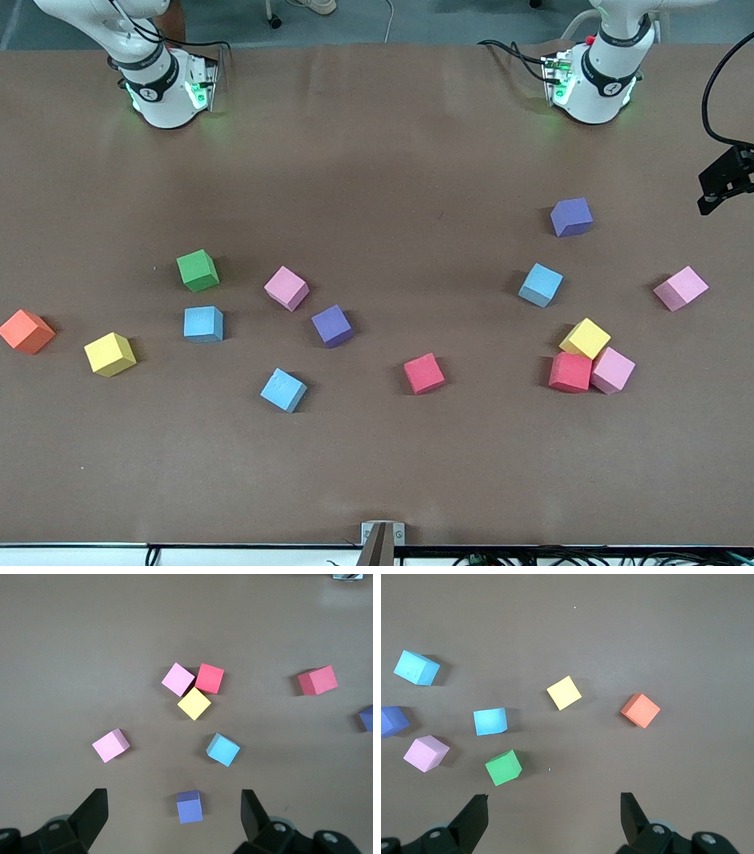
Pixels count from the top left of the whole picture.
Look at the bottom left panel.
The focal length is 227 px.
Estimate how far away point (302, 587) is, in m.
0.611
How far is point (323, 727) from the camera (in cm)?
64.2
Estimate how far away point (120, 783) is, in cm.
64.4
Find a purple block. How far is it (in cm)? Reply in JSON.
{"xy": [189, 807], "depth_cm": 59.2}
